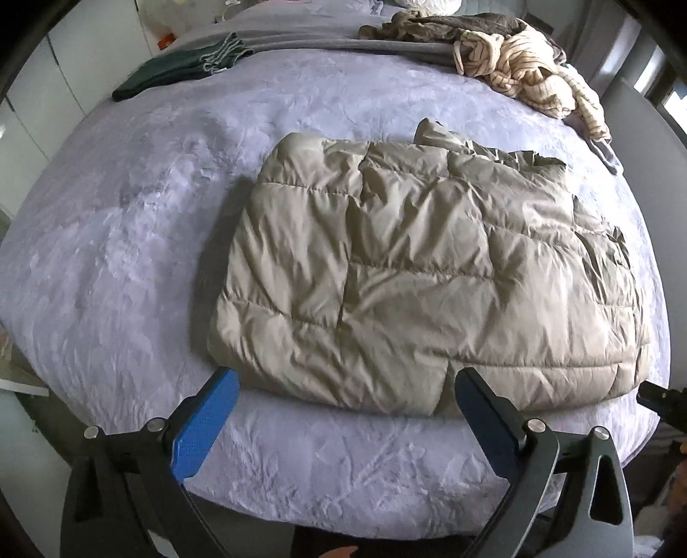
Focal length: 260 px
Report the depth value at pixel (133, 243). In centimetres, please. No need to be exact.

~25 cm.

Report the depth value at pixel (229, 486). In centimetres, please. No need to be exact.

~16 cm.

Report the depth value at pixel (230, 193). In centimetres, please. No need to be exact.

~29 cm.

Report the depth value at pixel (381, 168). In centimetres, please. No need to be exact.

~24 cm.

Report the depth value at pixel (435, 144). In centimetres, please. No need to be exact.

~27 cm.

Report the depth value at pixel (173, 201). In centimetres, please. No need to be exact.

~28 cm.

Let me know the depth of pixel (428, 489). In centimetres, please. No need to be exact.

~18 cm.

